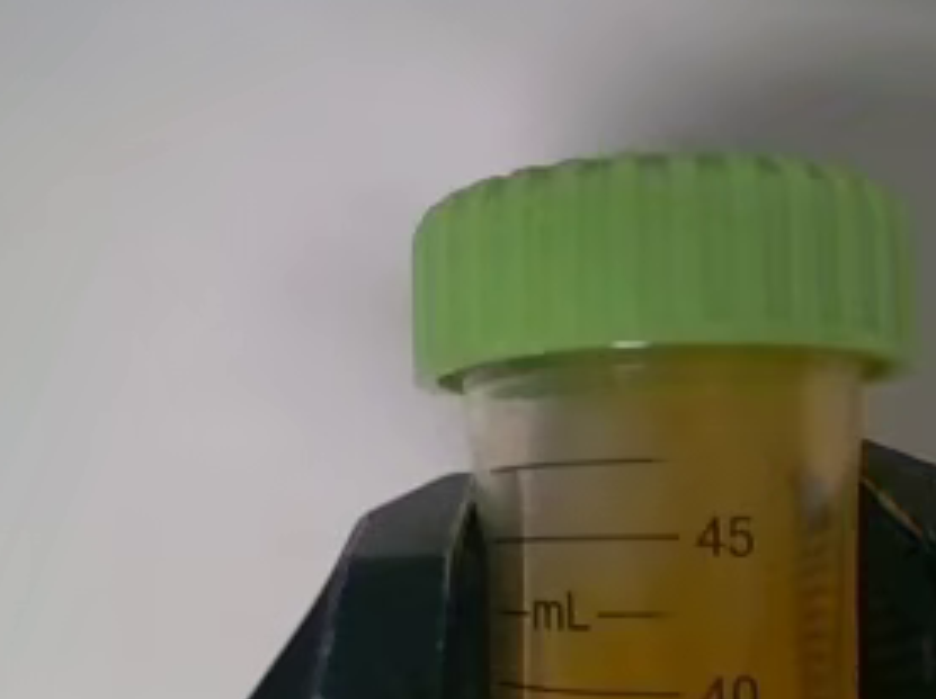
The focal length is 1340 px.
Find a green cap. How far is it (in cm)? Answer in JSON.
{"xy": [721, 251], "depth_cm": 8.2}
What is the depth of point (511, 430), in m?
0.089
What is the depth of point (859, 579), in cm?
8.8
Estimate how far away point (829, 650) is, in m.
0.085
